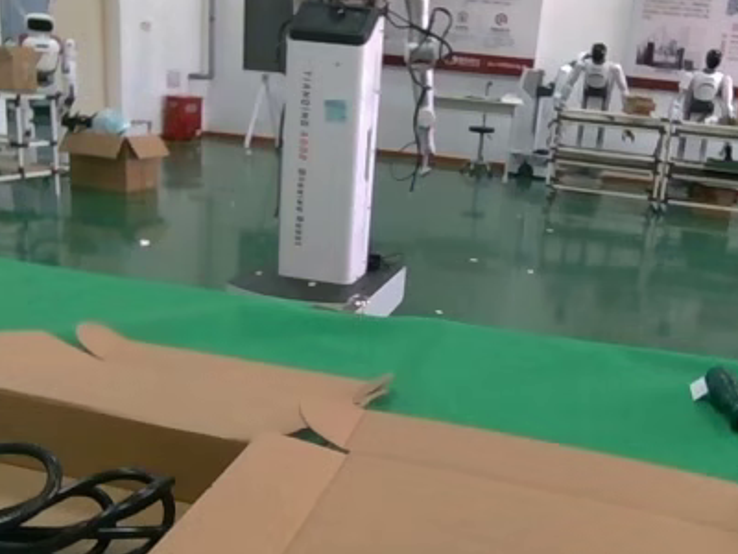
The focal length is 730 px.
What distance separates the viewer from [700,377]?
2.273 ft

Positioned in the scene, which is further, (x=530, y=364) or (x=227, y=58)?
(x=227, y=58)

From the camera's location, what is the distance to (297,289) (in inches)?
102.86

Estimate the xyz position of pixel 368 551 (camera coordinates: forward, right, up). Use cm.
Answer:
(34.4, 0.0, -13.1)

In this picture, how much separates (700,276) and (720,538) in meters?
4.085

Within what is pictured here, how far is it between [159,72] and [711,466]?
7.141 meters

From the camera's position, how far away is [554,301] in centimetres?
346.8

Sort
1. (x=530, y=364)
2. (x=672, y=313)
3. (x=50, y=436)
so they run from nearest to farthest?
(x=50, y=436) < (x=530, y=364) < (x=672, y=313)

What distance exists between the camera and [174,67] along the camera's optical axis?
7.166 metres

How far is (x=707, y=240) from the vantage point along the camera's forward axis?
15.969 ft

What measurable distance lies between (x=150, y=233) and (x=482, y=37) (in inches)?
140.84

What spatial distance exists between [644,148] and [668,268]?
7.084ft

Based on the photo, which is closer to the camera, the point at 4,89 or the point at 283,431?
the point at 283,431

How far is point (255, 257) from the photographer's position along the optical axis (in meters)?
3.991

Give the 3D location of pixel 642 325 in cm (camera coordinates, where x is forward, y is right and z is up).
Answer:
(320.2, 125.5, -22.3)

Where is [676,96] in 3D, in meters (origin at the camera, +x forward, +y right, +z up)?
(6.077, 2.667, 1.569)

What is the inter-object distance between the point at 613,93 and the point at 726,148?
104.1 cm

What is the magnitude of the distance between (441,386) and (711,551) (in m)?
0.322

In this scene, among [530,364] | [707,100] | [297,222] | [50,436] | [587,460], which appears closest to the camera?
[587,460]

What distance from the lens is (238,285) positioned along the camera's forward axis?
261.8cm

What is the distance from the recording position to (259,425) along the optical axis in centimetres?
47.1

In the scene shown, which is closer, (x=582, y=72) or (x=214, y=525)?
(x=214, y=525)

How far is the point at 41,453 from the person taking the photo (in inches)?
15.49
